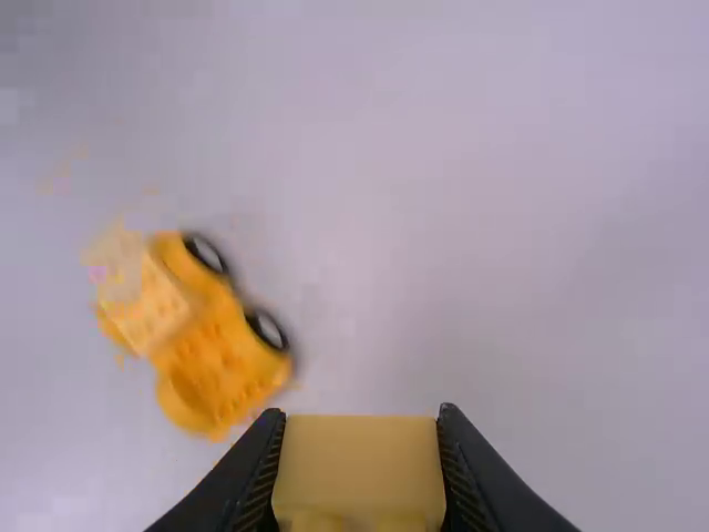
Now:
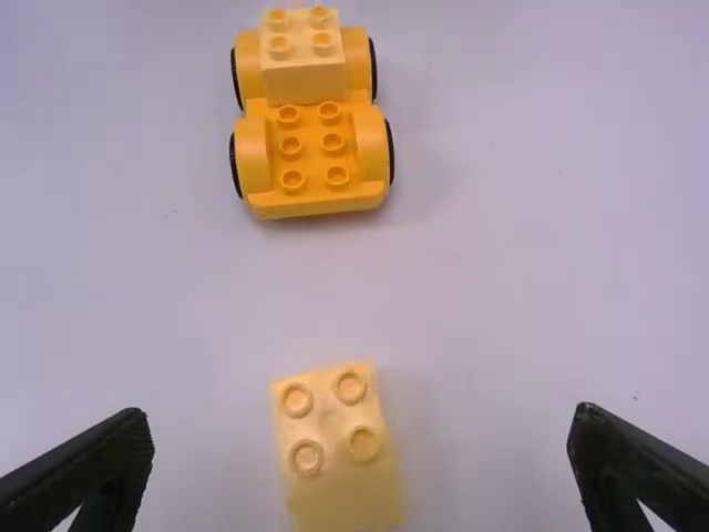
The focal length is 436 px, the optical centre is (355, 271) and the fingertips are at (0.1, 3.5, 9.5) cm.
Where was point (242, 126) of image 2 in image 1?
[161, 398]
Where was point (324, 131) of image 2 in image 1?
[216, 349]
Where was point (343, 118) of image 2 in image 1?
[219, 331]
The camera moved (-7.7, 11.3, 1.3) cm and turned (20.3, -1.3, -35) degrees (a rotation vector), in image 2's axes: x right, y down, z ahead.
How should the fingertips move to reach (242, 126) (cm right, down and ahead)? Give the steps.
Match in image 1: (161, 398)
Lens distortion: small
With the camera's turn undone = (161, 398) rotated by (-20.3, 1.3, 35) degrees = (59, 419)
Parallax in y = 419 - 126 = 293 px
Pixels from centre = 419 - 271 = 148 px
Depth = (focal length · move down - pixels from centre · move ahead) / parallax = (436 · 11.3 - 148 · 1.3) / 293 = (4926.8 - 192.4) / 293 = 4734.4 / 293 = 16.2 cm
Right of the camera = (x - centre x) · depth / focal length = (242 - 355) · 16.2 / 436 = -4.2 cm
Down from the camera = (y - centre y) · depth / focal length = (126 - 271) · 16.2 / 436 = -5.4 cm
Offset = (right, down, depth) - fingertips = (-4.2, -5.4, 16.2) - (0.1, 3.5, 9.5) = (-4.3, -8.9, 6.7) cm
Between the fingers? no
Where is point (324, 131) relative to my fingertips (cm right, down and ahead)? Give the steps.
Match in image 1: (216, 349)
Lens distortion: small
With the camera's turn undone = (216, 349) rotated by (-20.3, 1.3, 35) degrees = (144, 408)
Parallax in y = 408 - 131 = 277 px
Pixels from centre = 408 - 271 = 137 px
Depth = (focal length · move down - pixels from centre · move ahead) / parallax = (436 · 11.3 - 137 · 1.3) / 277 = (4926.8 - 178.1) / 277 = 4748.7 / 277 = 17.1 cm
Right of the camera = (x - centre x) · depth / focal length = (324 - 355) · 17.1 / 436 = -1.2 cm
Down from the camera = (y - centre y) · depth / focal length = (131 - 271) · 17.1 / 436 = -5.5 cm
Offset = (right, down, depth) - fingertips = (-1.2, -5.5, 17.1) - (0.1, 3.5, 9.5) = (-1.3, -9.0, 7.6) cm
Between the fingers? no
